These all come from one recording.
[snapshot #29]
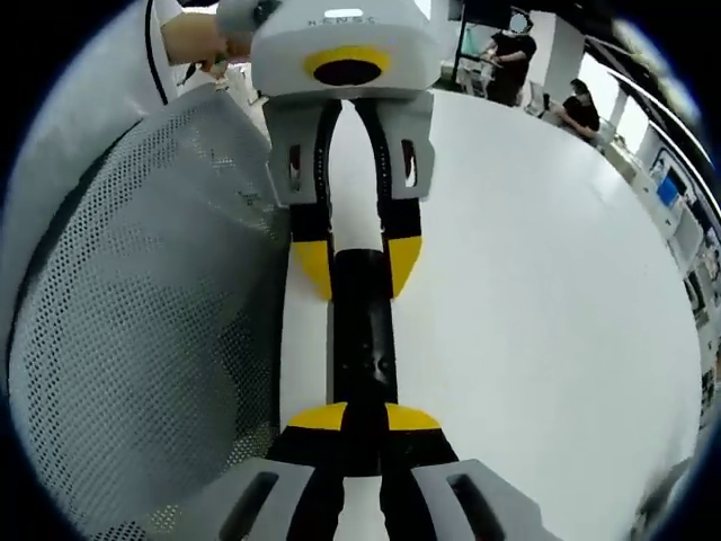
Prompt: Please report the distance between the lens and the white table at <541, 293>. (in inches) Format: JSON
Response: {"result_in": 6.8}

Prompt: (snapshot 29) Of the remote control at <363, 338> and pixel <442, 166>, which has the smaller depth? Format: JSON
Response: {"result": "remote control at <363, 338>"}

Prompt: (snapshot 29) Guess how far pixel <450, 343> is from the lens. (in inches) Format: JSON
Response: {"result_in": 6.1}

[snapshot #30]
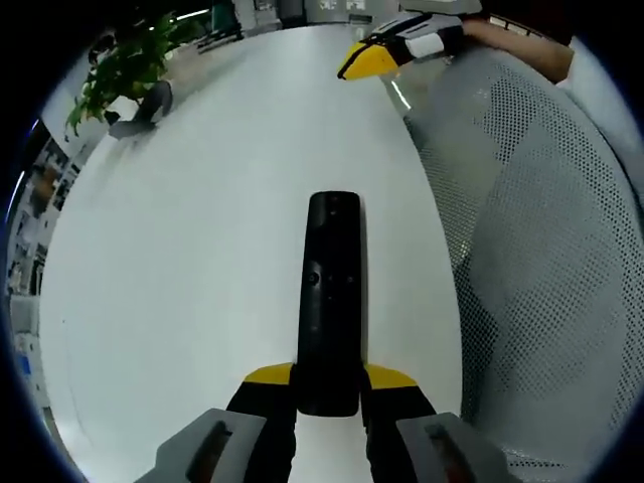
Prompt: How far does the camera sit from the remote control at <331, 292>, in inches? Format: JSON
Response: {"result_in": 4.8}

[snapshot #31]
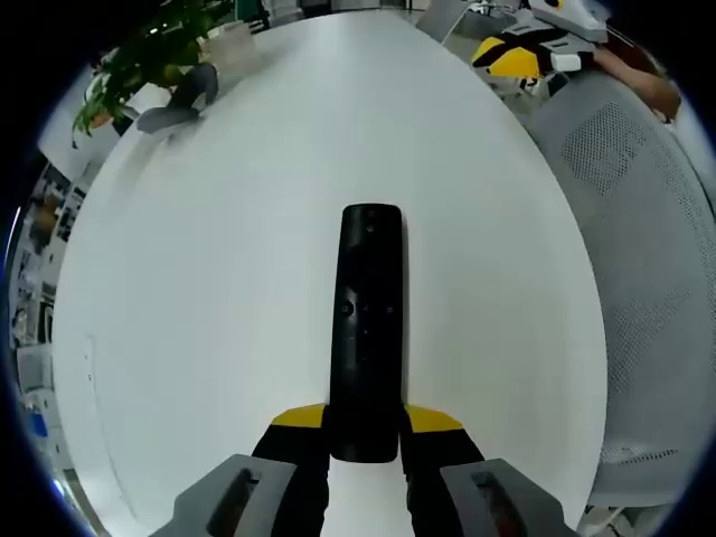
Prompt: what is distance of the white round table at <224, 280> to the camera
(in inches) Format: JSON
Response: {"result_in": 6.0}

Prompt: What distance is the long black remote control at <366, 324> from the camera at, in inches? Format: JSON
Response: {"result_in": 4.8}

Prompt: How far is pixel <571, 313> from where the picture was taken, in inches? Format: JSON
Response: {"result_in": 5.3}

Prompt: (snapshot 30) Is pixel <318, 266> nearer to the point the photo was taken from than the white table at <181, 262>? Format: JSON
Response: {"result": true}

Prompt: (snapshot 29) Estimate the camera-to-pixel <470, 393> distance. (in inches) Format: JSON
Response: {"result_in": 5.4}

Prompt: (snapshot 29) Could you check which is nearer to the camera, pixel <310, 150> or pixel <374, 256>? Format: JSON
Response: {"result": "pixel <310, 150>"}

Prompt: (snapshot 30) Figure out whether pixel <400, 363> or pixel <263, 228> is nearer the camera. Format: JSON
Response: {"result": "pixel <400, 363>"}

